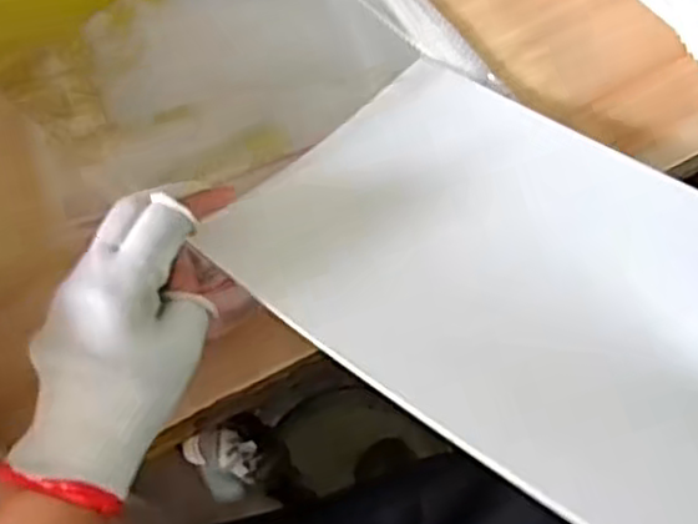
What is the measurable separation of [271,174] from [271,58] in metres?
0.100

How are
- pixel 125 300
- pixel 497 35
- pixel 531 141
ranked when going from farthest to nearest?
pixel 497 35 > pixel 531 141 > pixel 125 300

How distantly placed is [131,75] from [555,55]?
0.926 ft

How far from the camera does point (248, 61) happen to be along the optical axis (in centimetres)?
58.1

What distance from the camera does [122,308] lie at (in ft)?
1.344

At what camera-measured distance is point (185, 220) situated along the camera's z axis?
42.5 cm

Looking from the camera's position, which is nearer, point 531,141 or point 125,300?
point 125,300

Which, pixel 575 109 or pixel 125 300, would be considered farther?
pixel 575 109

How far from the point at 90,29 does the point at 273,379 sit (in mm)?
266

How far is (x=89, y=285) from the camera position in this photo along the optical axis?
0.407m

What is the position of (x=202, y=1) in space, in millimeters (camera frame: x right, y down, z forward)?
(-101, -180, 594)

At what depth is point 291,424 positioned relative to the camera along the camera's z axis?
3.526ft

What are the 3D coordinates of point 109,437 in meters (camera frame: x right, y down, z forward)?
(-0.107, 0.076, 0.412)

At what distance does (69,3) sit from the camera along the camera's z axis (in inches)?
23.37

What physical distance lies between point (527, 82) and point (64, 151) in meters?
0.301

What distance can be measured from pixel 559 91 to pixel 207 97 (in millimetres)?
230

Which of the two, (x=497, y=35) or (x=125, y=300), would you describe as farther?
(x=497, y=35)

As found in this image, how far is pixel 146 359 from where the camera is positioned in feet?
1.383

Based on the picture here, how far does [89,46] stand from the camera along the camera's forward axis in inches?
23.04

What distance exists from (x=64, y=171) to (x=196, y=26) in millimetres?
130

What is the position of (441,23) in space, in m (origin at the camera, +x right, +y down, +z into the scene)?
(0.062, -0.160, 0.571)

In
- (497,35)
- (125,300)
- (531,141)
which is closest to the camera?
(125,300)

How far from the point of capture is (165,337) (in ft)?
1.409
